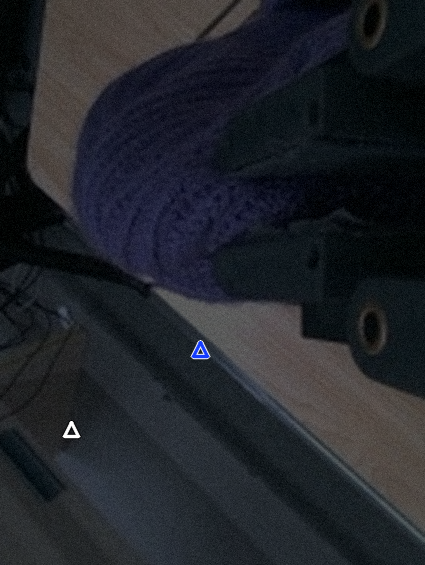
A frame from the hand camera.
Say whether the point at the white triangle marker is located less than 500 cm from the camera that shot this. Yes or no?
Yes.

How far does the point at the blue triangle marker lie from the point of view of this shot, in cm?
156 cm.

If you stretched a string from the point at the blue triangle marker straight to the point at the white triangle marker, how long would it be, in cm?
73 cm.

